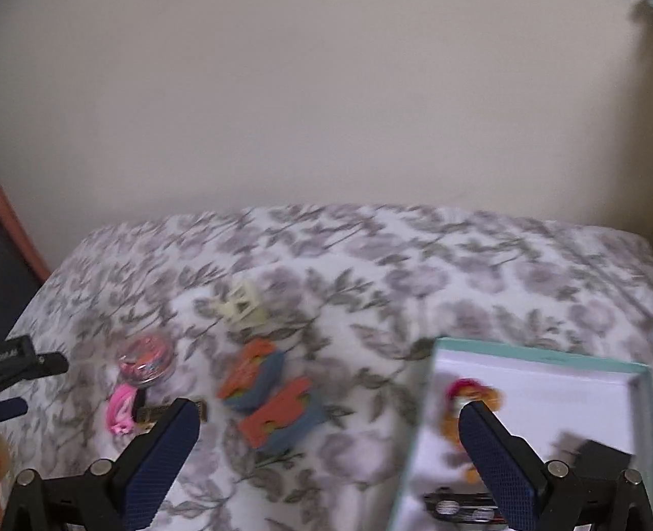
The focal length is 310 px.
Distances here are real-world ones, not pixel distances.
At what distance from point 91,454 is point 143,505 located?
311 millimetres

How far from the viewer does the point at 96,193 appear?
66.0 centimetres

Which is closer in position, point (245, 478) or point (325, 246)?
point (245, 478)

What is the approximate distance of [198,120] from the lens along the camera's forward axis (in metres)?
0.476

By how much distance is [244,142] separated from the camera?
1.586ft

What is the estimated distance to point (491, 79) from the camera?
12.45 inches

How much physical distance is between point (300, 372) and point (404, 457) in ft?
0.400

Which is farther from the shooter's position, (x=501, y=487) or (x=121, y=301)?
(x=121, y=301)

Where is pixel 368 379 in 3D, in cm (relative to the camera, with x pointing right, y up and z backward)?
(3.7, -9.9, -25.9)

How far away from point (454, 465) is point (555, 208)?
0.401 metres

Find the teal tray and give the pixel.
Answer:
(647, 409)

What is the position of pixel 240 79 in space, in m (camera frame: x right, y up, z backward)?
(-0.130, 0.293, -0.414)

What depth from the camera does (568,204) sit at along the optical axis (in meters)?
0.369

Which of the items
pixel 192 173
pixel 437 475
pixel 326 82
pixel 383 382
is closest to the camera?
pixel 437 475

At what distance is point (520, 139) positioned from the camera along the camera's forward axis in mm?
350

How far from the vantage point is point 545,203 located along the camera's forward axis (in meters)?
0.384

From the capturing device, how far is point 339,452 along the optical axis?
8.41 inches

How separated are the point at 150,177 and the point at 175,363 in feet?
1.497
